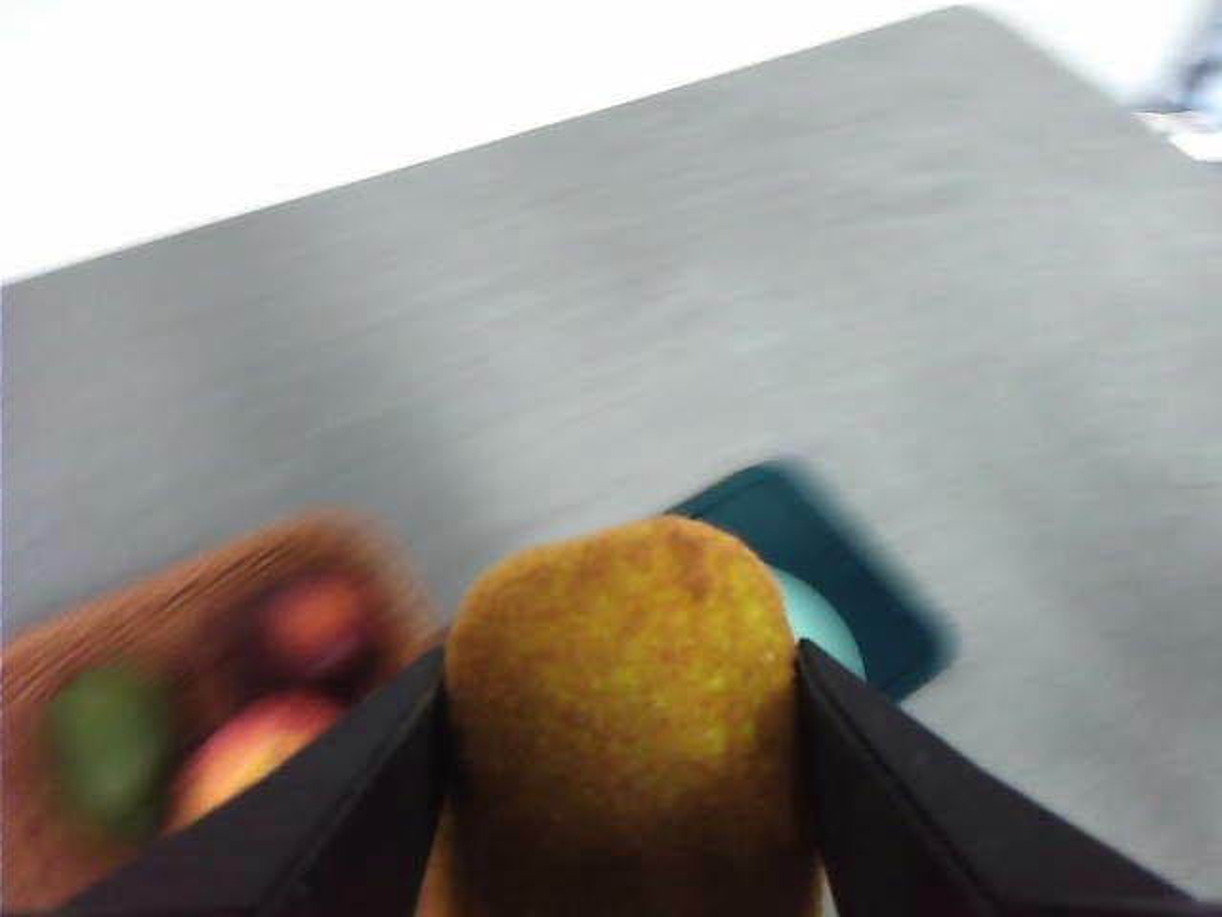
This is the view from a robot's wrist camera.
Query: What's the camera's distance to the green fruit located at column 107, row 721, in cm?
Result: 36.6 cm.
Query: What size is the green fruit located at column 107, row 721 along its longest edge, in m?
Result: 0.069 m.
